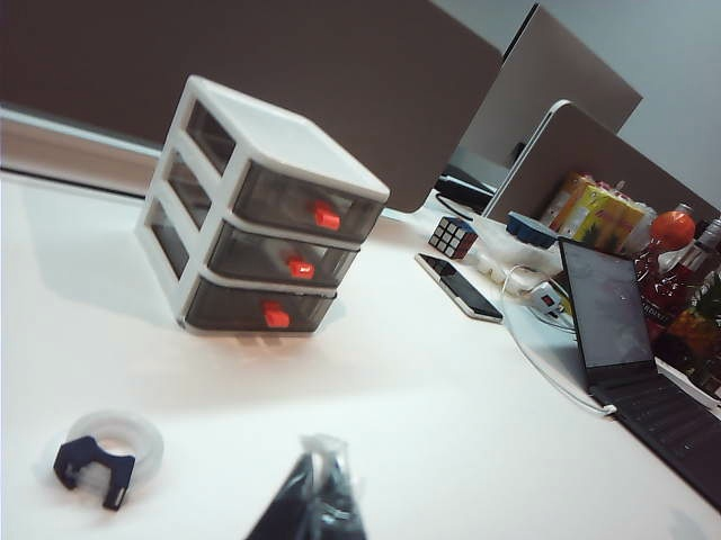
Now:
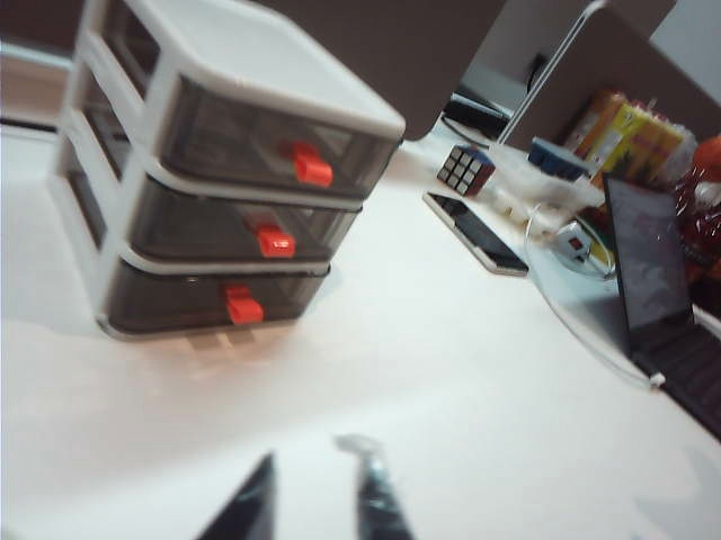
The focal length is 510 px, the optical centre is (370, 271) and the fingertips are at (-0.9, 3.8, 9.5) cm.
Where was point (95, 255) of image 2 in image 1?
[175, 279]
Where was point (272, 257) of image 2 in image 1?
[297, 278]
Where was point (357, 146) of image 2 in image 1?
[357, 207]
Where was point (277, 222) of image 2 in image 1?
[302, 256]
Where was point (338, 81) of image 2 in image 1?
[344, 163]
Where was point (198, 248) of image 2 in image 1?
[250, 270]
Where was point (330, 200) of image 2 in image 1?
[338, 242]
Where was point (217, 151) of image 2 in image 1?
[268, 206]
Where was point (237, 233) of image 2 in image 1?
[275, 262]
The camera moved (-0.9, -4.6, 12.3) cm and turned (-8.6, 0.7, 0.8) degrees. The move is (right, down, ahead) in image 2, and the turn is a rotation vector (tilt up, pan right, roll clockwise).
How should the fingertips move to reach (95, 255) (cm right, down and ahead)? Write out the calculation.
Match in image 1: (175, 279)
Lens distortion: small
With the camera's turn undone = (175, 279) rotated by (8.6, -0.7, -0.8) degrees = (166, 205)
Shift in x = 166 - 95 = 71 px
Pixels from centre = 166 - 370 = -204 px
Depth = (focal length * move right - pixels from centre * move ahead) / shift = (510 * (-0.9) - (-204) * 12.3) / 71 = (-459 - (-2509.2)) / 71 = 2050.2 / 71 = 28.9 cm
Right of the camera = (x - centre x) * depth / focal length = (95 - 370) * 28.9 / 510 = -15.6 cm
Down from the camera = (y - centre y) * depth / focal length = (255 - 271) * 28.9 / 510 = -0.9 cm
From the fingertips = (right, down, depth) - fingertips = (-15.6, -0.9, 28.9) - (-0.9, 3.8, 9.5) = (-14.7, -4.7, 19.4) cm
Would the fingertips close on that exact spot? no
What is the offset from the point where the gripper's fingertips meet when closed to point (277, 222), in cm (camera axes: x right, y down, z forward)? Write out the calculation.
Match in image 1: (302, 256)
Lens distortion: small
With the camera's turn undone = (302, 256) rotated by (8.6, -0.7, -0.8) degrees = (294, 179)
Shift in y = 179 - 222 = -43 px
Pixels from centre = 179 - 271 = -92 px
Depth = (focal length * move down - pixels from centre * move ahead) / shift = (510 * (-4.6) - (-92) * 12.3) / (-43) = (-2346 - (-1131.6)) / (-43) = -1214.4 / (-43) = 28.2 cm
Right of the camera = (x - centre x) * depth / focal length = (277 - 370) * 28.2 / 510 = -5.1 cm
Down from the camera = (y - centre y) * depth / focal length = (222 - 271) * 28.2 / 510 = -2.7 cm
From the fingertips = (right, down, depth) - fingertips = (-5.1, -2.7, 28.2) - (-0.9, 3.8, 9.5) = (-4.2, -6.5, 18.7) cm
Would the fingertips close on that exact spot? no
